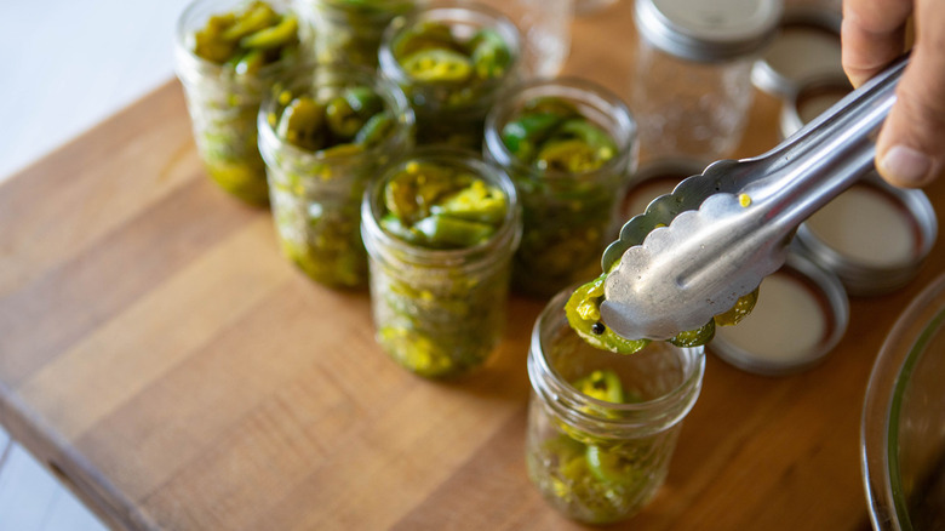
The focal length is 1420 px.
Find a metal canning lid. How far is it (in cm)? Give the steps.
Location: (788, 321)
Opposite edges: (731, 364), (838, 281)
Span in pixels = √((838 − 731)² + (364 − 281)²) = 135 px
Actual span ≈ 6.5 cm
Distance = focal length × actual span ÷ span in pixels = 1420 × 6.5 ÷ 135 = 68.4 cm
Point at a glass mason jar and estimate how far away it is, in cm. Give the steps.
Location: (602, 428)
Opposite edges: (568, 290), (597, 523)
Span in pixels = √((597 − 568)² + (523 − 290)²) = 235 px
Actual span ≈ 9.7 cm
Distance = focal length × actual span ÷ span in pixels = 1420 × 9.7 ÷ 235 = 58.6 cm
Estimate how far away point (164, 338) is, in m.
0.66
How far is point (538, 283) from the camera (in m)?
0.68
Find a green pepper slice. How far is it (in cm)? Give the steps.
Location: (452, 232)
Opposite edges: (413, 228), (492, 234)
Span in pixels = √((492 − 413)² + (234 − 228)²) = 79 px
Actual span ≈ 3.3 cm
Distance = focal length × actual span ÷ span in pixels = 1420 × 3.3 ÷ 79 = 59.3 cm
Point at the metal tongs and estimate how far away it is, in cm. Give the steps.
Location: (737, 220)
Opposite edges: (606, 324), (906, 62)
Span in pixels = √((906 − 606)² + (324 − 62)²) = 398 px
Actual span ≈ 13.7 cm
Distance = focal length × actual span ÷ span in pixels = 1420 × 13.7 ÷ 398 = 48.9 cm
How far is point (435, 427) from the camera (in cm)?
63.9
